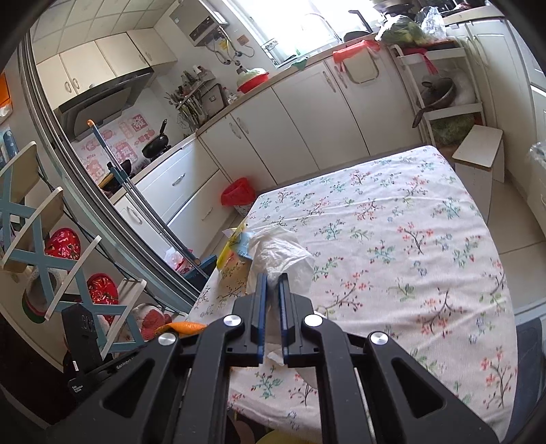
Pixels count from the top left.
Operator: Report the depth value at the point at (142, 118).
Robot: It's roughly 1.6 meters from the lens.
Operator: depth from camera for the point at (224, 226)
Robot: Estimated at 1.6 meters.
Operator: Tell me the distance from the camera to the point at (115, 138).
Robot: Around 1.3 meters.
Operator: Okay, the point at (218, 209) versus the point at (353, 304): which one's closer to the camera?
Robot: The closer one is the point at (353, 304).
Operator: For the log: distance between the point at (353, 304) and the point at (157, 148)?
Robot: The distance is about 1.7 meters.
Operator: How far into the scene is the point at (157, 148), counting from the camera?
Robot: It's about 1.4 meters away.
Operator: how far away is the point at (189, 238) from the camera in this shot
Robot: The point at (189, 238) sits about 1.3 meters away.
